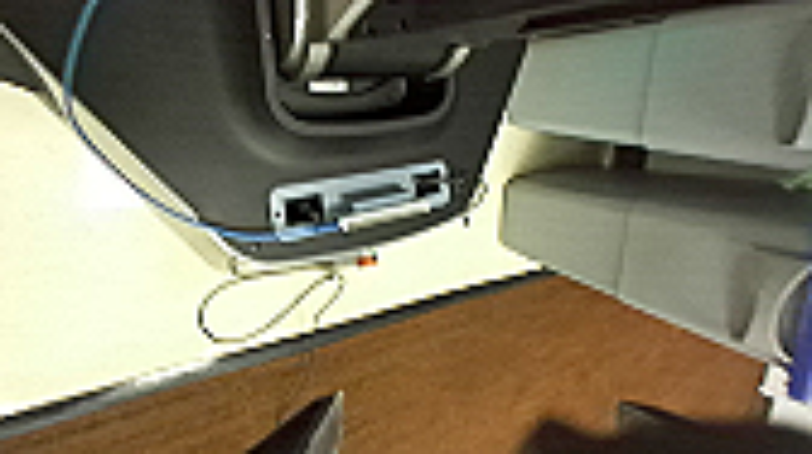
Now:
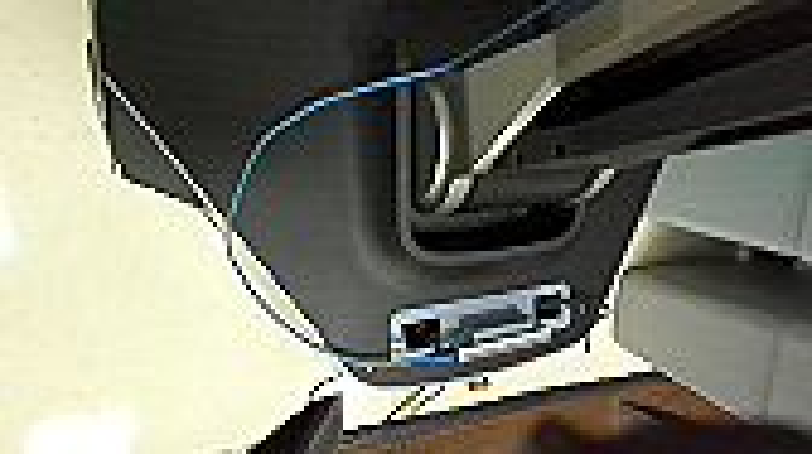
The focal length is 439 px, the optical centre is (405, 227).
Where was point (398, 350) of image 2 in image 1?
[280, 223]
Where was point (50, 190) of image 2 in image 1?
out of view
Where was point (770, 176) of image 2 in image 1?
[620, 74]
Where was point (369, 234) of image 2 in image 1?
[236, 104]
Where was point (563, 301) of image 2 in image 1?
[441, 180]
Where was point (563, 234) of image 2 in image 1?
[436, 108]
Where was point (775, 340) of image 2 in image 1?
[625, 218]
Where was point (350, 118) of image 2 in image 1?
out of view
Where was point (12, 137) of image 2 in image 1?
out of view
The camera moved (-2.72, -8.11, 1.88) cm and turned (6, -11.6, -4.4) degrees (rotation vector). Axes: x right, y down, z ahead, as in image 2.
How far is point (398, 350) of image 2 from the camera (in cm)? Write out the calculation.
Match in image 1: (280, 223)
Lens distortion: small
Without the rotation = (280, 223) rotated by (-6, 11.6, 4.4) degrees = (371, 263)
Shift in y = 263 - 350 = -87 px
Pixels from centre = 263 - 227 = 36 px
Depth = (focal length * move down - pixels from centre * move ahead) / shift = (439 * (-8.11) - 36 * 1.88) / (-87) = (-3560.29 - 67.68) / (-87) = -3627.97 / (-87) = 41.7 cm
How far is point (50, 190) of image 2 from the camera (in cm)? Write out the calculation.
Match in image 1: out of view, so can't triangulate
Depth: about 59.0 cm
